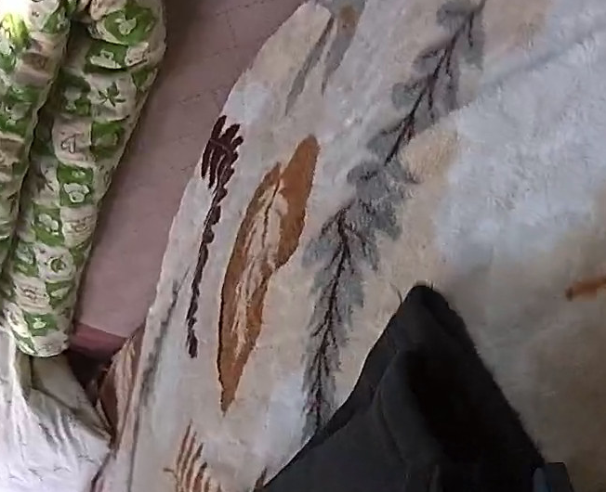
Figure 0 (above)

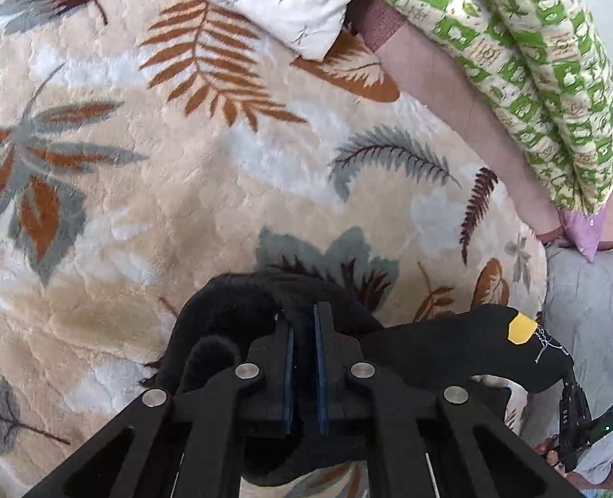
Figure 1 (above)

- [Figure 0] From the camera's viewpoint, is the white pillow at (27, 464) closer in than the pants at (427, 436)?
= No.
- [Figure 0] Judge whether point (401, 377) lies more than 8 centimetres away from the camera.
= Yes.
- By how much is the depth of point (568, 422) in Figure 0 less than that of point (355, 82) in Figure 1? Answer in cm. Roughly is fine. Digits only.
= 19
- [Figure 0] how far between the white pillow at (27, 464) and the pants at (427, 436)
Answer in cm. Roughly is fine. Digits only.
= 70
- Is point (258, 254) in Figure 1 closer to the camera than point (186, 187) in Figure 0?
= Yes.
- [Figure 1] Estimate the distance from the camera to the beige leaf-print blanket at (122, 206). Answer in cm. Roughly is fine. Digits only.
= 16
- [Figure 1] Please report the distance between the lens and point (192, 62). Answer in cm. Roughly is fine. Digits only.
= 20
